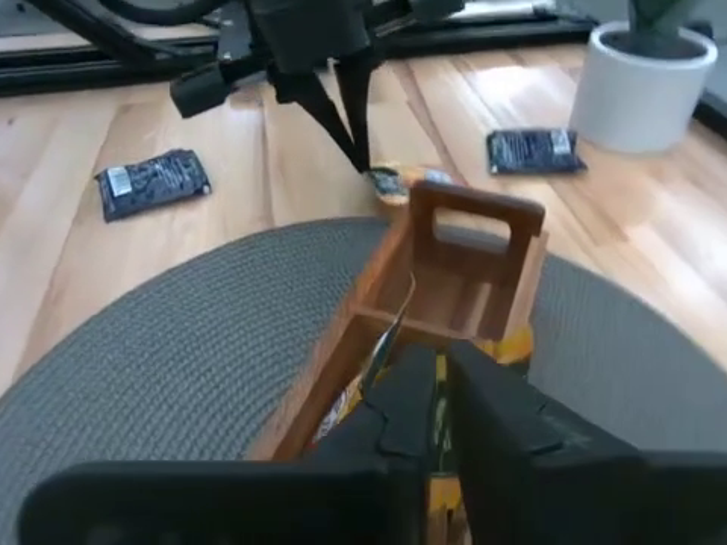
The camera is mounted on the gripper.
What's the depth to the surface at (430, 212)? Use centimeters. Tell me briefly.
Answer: Close to 26.1 cm.
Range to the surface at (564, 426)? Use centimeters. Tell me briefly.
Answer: 6.5 cm, roughly.
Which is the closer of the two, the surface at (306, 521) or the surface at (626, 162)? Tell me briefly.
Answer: I'd say the surface at (306, 521).
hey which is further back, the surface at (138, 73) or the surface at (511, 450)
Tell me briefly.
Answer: The surface at (138, 73) sits farther back.
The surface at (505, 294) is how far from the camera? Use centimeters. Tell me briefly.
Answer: Close to 26.3 cm.
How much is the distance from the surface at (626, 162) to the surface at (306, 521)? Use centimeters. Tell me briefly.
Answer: Roughly 42.2 cm in a straight line.
